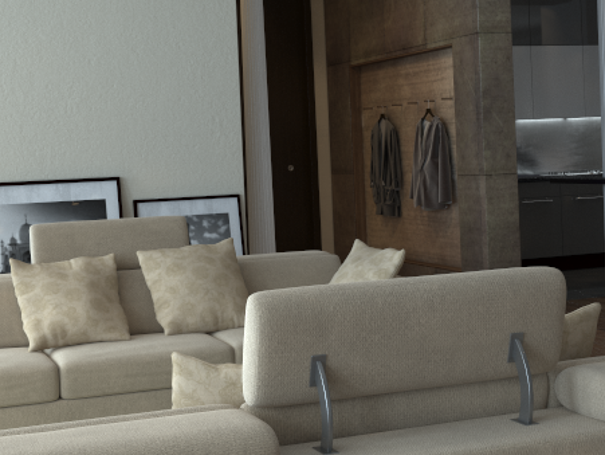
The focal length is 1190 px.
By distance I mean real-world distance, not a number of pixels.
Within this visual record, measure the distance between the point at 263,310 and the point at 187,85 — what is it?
5.20 metres

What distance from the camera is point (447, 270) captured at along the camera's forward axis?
9036 millimetres

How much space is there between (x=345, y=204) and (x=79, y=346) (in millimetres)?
5541

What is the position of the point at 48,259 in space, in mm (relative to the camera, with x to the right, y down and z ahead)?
(-1239, 155, 5865)

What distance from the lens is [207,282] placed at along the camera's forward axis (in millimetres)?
5862

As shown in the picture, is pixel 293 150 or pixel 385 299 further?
pixel 293 150

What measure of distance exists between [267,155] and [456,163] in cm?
159

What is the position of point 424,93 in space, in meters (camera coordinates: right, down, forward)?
(0.97, -1.07, 9.42)

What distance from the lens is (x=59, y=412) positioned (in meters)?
5.22

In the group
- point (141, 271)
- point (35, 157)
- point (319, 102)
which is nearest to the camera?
point (141, 271)

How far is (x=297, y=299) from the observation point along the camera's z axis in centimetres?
260

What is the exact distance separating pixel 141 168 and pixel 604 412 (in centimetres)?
515

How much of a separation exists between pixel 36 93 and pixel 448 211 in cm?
341

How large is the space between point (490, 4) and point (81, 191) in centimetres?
317

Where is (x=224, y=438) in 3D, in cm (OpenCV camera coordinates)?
(-15, 42, 240)

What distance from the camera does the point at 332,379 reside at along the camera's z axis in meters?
2.67

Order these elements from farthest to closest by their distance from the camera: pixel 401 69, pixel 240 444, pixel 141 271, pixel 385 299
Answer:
pixel 401 69, pixel 141 271, pixel 385 299, pixel 240 444

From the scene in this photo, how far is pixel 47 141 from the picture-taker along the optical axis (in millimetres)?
7324

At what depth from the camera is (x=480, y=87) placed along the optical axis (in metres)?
8.36

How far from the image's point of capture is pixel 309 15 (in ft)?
36.0

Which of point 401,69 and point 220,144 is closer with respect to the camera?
point 220,144

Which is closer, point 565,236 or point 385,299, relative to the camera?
point 385,299

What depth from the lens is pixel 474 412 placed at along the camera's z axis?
2884mm
